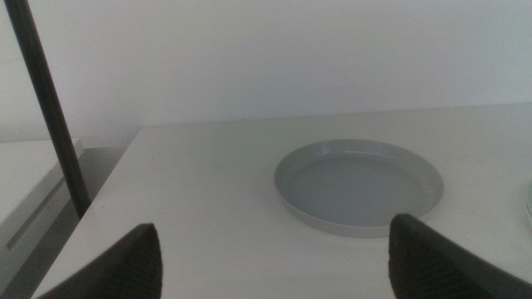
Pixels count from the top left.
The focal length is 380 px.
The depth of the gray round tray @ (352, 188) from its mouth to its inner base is 0.016 m.
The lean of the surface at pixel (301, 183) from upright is 90°.
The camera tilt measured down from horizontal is 27°.
